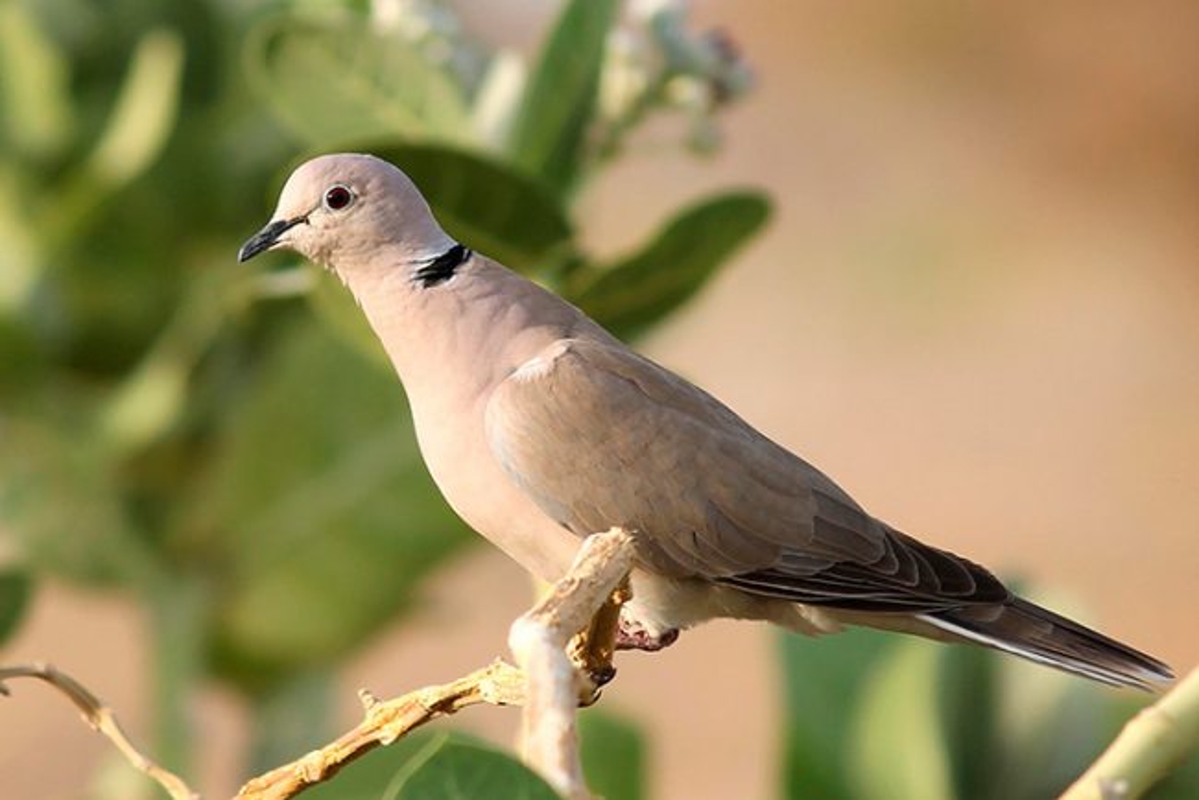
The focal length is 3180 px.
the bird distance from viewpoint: 87 cm
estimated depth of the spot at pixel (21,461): 126 cm
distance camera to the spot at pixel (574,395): 85 cm
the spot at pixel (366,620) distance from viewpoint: 124 cm
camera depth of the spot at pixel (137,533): 127 cm
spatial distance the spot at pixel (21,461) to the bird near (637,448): 46 cm
